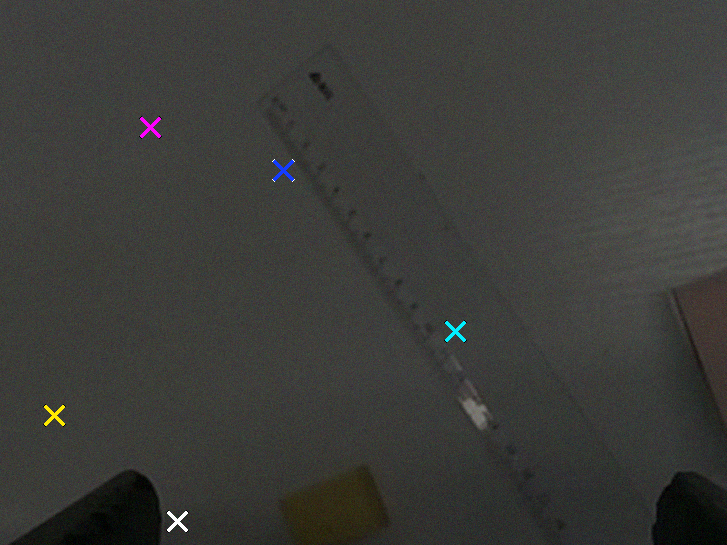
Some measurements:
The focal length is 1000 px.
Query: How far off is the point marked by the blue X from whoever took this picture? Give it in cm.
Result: 35.9cm.
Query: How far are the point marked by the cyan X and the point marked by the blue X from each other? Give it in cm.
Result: 8.5cm.
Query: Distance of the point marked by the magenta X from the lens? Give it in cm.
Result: 37.5cm.
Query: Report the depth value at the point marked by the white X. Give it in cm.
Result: 36.5cm.
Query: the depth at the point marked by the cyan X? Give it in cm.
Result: 33.7cm.
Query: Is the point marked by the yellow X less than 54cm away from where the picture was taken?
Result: Yes.
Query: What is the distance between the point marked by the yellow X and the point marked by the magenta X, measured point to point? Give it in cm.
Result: 11.5cm.
